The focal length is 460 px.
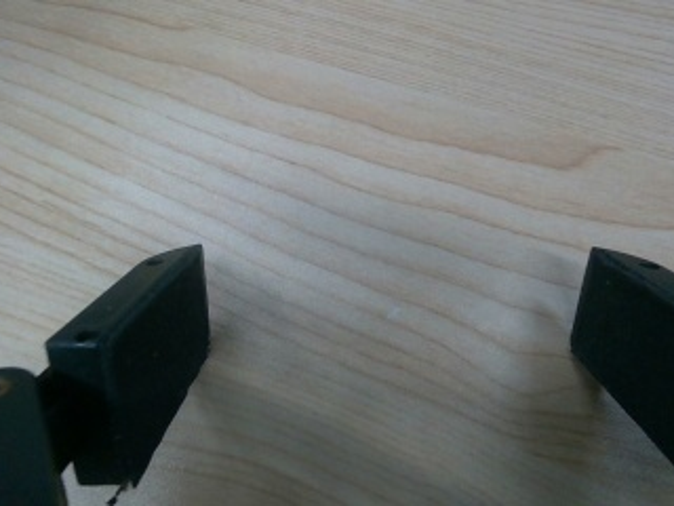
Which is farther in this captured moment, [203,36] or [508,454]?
[203,36]

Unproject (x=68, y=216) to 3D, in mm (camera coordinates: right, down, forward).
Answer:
(-70, -10, 121)

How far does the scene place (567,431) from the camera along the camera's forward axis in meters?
0.096

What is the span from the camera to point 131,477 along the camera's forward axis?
0.066 meters

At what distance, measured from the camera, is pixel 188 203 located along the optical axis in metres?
0.121

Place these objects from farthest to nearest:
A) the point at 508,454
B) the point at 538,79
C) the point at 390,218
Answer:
the point at 538,79, the point at 390,218, the point at 508,454

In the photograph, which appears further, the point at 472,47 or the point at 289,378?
the point at 472,47

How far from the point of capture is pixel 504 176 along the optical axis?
0.123 meters

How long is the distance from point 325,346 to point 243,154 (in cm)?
5.9

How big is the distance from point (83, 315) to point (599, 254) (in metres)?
0.088

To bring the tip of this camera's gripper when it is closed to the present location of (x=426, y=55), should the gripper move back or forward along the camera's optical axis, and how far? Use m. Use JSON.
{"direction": "forward", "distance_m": 0.032}

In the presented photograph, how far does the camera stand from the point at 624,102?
13.4 cm

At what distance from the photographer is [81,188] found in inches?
4.90

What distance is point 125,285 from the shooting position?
2.95 inches

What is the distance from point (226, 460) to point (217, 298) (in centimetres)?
3.6

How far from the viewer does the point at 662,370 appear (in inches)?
2.74

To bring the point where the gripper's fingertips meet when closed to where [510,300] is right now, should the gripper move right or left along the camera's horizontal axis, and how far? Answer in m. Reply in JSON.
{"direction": "right", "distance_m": 0.031}

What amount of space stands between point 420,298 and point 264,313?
1.46 inches

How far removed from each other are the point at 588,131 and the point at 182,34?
13.0 cm

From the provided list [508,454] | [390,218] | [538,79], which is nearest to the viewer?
[508,454]

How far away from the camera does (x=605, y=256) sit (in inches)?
3.25

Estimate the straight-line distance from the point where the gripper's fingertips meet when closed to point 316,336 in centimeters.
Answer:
2.1

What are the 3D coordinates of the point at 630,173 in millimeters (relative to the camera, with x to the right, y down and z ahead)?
(81, -22, 123)

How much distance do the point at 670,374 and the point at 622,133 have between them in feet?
0.285

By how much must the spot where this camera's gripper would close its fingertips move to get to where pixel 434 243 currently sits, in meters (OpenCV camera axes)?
(0.014, -0.009, 0.003)

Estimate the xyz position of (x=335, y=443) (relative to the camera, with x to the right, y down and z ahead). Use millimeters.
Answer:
(0, 40, 96)

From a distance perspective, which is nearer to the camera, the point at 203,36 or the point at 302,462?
the point at 302,462
